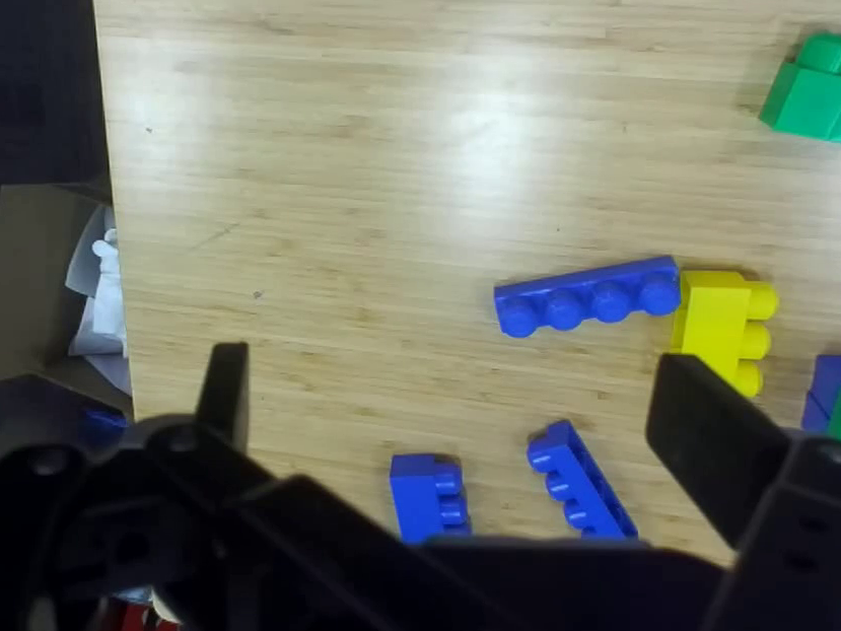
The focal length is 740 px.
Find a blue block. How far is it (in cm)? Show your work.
Pixel: (608, 292)
Edge pixels: (497, 313), (679, 282)
Apparent span = √((679 − 497)² + (313 − 282)²) = 185 px
Actual span ≈ 12.6 cm
Distance from the camera = focal length × actual span ÷ apparent span = 740 × 12.6 ÷ 185 = 50.4 cm
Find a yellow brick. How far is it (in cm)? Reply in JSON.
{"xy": [729, 302], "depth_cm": 51.6}
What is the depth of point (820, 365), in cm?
54.6
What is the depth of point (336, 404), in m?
0.668
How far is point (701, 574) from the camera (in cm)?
9.3
